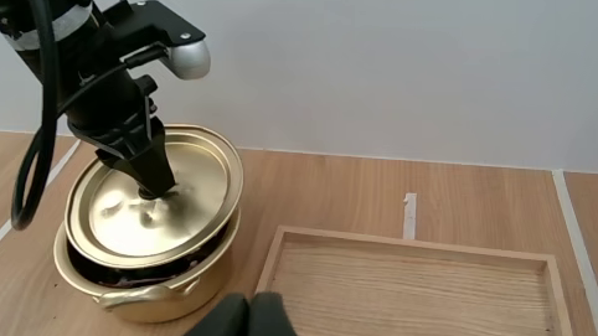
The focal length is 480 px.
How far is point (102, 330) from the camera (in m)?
0.44
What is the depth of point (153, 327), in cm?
43.6
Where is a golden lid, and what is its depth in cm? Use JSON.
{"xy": [122, 229], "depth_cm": 42.5}
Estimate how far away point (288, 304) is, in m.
0.43
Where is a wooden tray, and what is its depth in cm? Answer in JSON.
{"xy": [444, 335], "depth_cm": 40.2}
